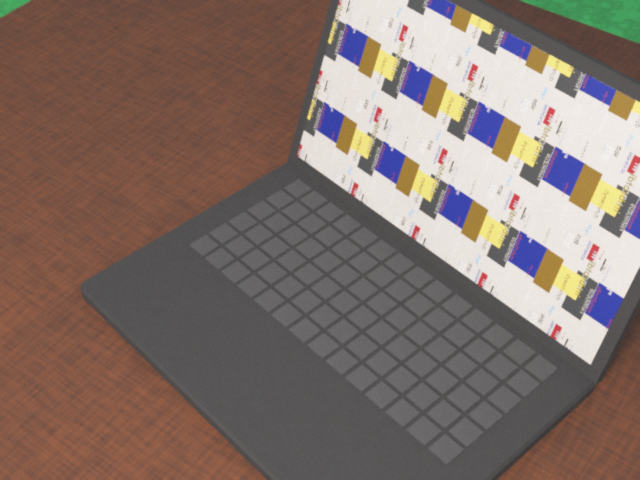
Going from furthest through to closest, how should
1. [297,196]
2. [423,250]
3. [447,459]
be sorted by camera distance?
[297,196]
[423,250]
[447,459]

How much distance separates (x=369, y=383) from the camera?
0.674 metres

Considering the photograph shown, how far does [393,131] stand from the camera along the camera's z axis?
29.63 inches

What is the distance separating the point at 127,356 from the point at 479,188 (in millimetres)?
273

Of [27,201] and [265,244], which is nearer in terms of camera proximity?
[265,244]

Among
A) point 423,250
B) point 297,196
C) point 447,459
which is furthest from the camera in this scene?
point 297,196

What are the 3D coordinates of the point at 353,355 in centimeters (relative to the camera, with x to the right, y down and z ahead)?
(2.3, 7.9, 69.3)

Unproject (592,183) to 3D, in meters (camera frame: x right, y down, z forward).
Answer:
(0.174, -0.036, 0.646)

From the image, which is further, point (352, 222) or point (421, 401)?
point (352, 222)

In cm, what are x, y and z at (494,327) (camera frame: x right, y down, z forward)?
(12.2, 6.1, 70.9)

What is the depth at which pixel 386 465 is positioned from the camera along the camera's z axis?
2.069 ft

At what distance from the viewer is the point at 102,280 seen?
2.437ft

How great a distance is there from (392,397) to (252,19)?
487mm

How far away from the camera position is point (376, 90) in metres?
0.756

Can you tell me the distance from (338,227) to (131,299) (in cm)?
16.7

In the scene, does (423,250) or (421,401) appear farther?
(423,250)

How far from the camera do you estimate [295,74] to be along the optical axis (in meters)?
0.945

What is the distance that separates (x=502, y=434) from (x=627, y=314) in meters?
0.111

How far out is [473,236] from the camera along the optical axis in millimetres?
721

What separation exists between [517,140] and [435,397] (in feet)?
0.591

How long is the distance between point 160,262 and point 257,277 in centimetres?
7.5

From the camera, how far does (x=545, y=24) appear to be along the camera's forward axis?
39.54 inches

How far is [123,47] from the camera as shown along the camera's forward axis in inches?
38.46
